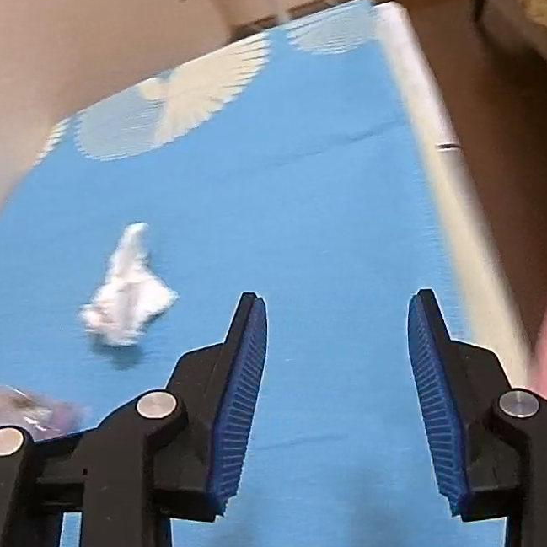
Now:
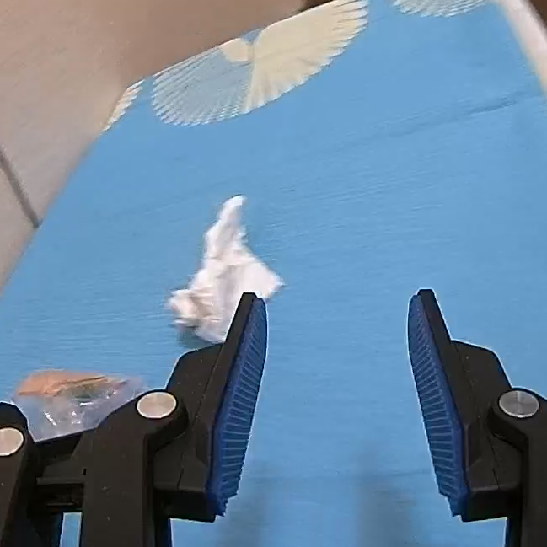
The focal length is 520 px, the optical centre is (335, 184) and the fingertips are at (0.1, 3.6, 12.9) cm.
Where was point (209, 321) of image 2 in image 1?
[112, 327]
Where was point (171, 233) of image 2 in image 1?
[85, 257]
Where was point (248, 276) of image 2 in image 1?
[145, 291]
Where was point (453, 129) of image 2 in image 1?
[326, 158]
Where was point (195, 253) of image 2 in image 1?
[100, 272]
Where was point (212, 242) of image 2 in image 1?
[116, 262]
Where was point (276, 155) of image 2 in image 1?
[175, 186]
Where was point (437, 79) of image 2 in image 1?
[319, 113]
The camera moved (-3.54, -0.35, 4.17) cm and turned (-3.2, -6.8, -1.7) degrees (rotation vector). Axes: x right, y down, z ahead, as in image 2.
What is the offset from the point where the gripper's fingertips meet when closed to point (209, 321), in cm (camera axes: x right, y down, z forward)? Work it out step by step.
In image 1: (112, 327)
Lens distortion: too large to triangulate
Depth by eye ≈ 23.5 cm
Right of the camera ≈ -6.0 cm
Down from the camera ≈ 6.4 cm
Offset = (right, down, depth) - fingertips = (-6.0, 6.4, 23.5) - (0.1, 3.6, 12.9) = (-6.1, 2.8, 10.6) cm
Between the fingers? no
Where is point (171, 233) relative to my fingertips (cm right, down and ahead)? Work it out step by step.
In image 1: (85, 257)
Lens distortion: too large to triangulate
Depth by eye ≈ 35.2 cm
Right of the camera ≈ -11.6 cm
Down from the camera ≈ 3.4 cm
Offset = (right, down, depth) - fingertips = (-11.6, 3.4, 35.2) - (0.1, 3.6, 12.9) = (-11.7, -0.2, 22.3) cm
Between the fingers? no
